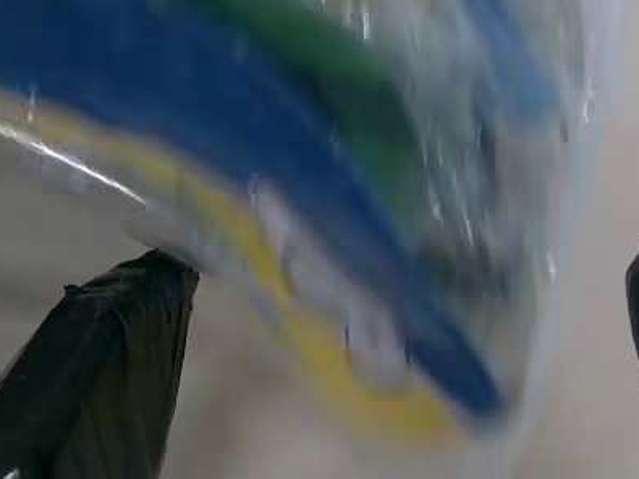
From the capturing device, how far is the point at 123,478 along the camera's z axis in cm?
7.2

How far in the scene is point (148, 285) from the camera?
8.4 centimetres

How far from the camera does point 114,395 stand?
0.231 ft

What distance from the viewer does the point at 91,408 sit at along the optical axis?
0.214 feet

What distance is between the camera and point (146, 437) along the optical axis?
79 mm

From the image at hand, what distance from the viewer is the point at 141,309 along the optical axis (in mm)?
79

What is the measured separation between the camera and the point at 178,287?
0.094m

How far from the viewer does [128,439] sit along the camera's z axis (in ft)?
0.242
